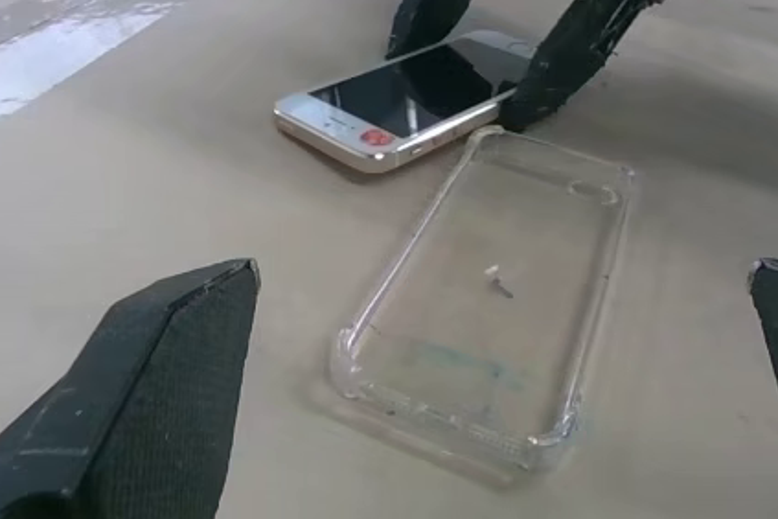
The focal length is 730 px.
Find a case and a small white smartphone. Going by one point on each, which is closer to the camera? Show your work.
Case: pixel (466, 350), depth ≈ 17.9 cm
Small white smartphone: pixel (376, 120), depth ≈ 24.7 cm
Comparison: 17.9 < 24.7
Answer: case
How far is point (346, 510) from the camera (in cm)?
14.0
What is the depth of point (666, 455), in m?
0.16
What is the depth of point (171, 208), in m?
0.20
